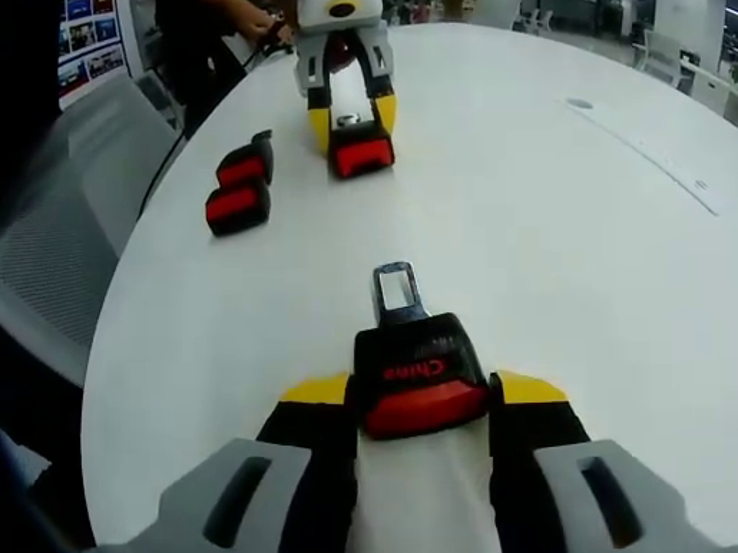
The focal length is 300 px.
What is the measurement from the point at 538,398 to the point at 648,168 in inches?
12.69

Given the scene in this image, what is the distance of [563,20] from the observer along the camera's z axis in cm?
297.2

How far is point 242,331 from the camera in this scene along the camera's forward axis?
0.17 m

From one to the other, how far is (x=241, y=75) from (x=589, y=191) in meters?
1.28

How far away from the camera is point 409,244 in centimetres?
19.6

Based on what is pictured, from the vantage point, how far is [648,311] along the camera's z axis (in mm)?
125

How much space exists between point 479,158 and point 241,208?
21.2 cm

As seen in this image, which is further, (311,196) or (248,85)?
(248,85)

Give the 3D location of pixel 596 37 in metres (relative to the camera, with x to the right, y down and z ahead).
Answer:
(3.862, -4.151, 2.877)

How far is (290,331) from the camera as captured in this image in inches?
6.64

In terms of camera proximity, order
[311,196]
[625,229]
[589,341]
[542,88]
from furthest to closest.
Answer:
1. [542,88]
2. [311,196]
3. [625,229]
4. [589,341]

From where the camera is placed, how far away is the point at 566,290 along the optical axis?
5.91 inches

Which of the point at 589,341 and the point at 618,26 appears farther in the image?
the point at 618,26

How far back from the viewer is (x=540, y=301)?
150mm

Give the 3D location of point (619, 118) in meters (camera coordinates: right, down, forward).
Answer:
(0.360, -0.226, 0.282)

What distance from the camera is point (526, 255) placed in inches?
6.76

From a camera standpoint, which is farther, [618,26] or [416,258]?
[618,26]

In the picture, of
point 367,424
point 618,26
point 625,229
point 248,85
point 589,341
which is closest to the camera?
point 367,424

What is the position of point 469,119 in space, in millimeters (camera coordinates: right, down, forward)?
(117, -188, 314)

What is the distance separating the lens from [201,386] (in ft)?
0.50

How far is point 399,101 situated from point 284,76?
19.69 inches

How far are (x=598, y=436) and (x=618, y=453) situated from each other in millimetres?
75

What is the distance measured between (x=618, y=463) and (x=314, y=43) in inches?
13.40
